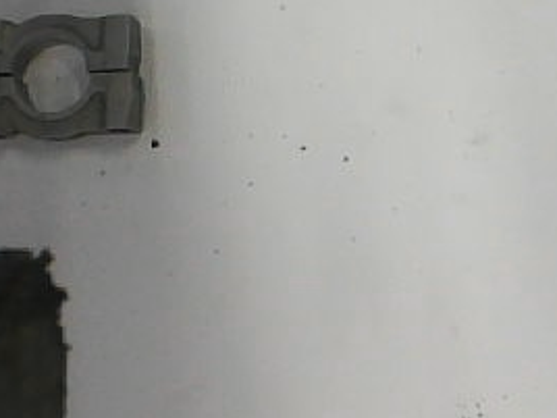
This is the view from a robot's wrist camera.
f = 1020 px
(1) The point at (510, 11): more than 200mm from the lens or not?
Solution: yes
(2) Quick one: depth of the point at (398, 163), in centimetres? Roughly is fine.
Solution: 32cm
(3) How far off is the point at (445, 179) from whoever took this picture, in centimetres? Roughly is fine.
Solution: 32cm
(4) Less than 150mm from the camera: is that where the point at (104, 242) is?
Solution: no
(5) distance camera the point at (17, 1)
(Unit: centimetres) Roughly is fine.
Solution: 34cm
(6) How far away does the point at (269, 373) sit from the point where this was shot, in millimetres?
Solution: 318mm
